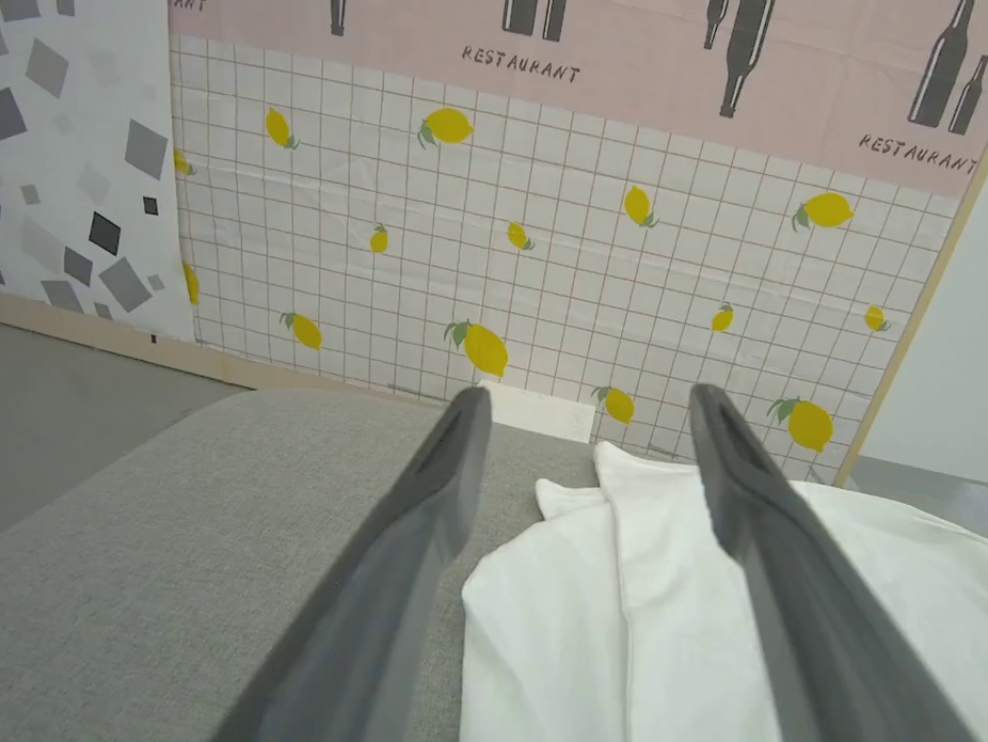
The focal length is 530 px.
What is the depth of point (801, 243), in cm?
82.2
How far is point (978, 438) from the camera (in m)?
1.101
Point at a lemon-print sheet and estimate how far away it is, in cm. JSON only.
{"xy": [573, 254], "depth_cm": 87.5}
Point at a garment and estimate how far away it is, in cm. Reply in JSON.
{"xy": [616, 679], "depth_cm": 24.1}
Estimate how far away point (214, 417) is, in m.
0.400
